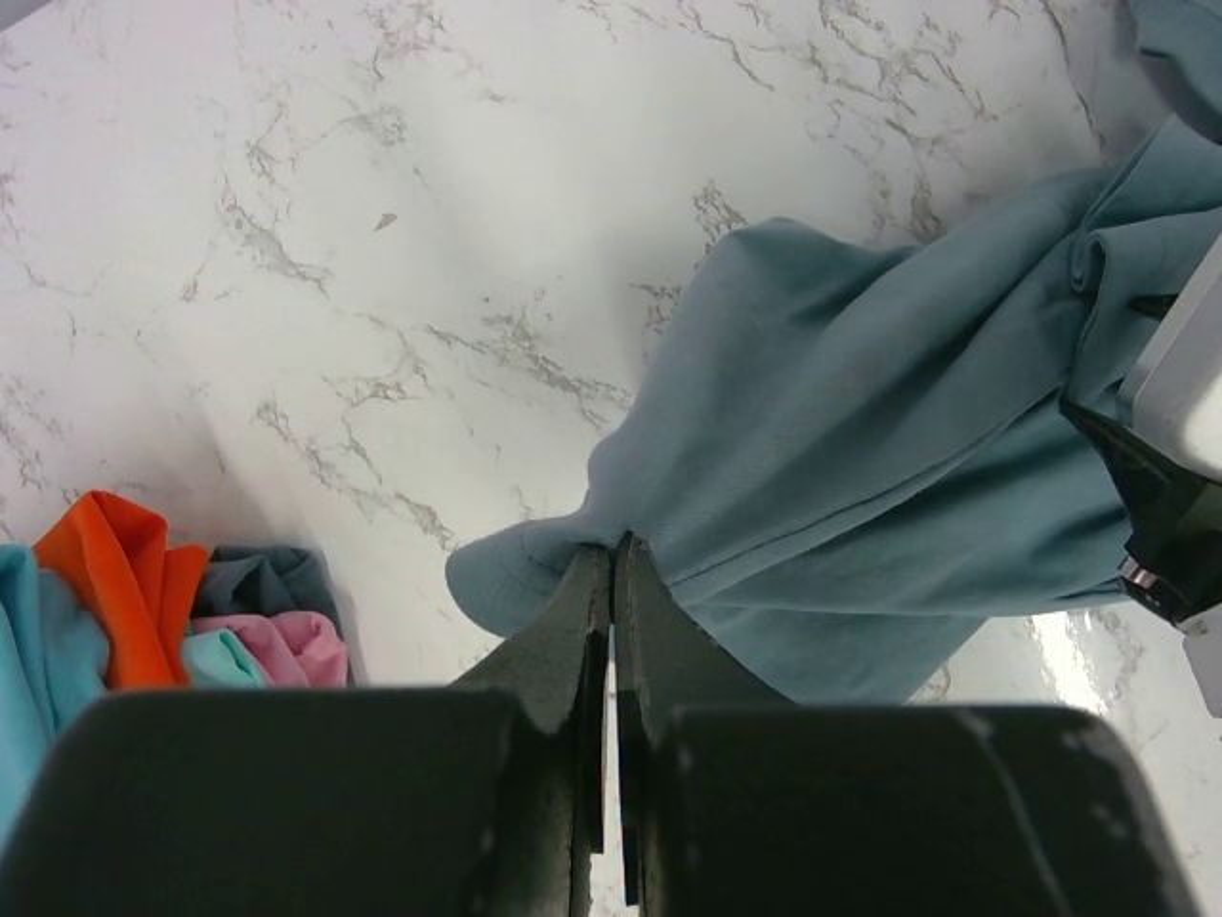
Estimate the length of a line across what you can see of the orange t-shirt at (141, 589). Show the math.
Physical size ≈ 8.0 cm
Endpoints: (86, 493), (181, 659)
Size in the image = √((181 - 86)² + (659 - 493)²) = 191 px
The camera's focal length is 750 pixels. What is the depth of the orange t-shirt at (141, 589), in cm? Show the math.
Depth = focal length · physical size / size in the image = 750 · 8.0 / 191 = 31.4 cm
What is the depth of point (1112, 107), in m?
0.299
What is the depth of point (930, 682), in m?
0.332
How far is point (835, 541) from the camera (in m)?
0.300
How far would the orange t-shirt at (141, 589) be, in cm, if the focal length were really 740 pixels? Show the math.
Depth = focal length · physical size / size in the image = 740 · 8.0 / 191 = 31.0 cm
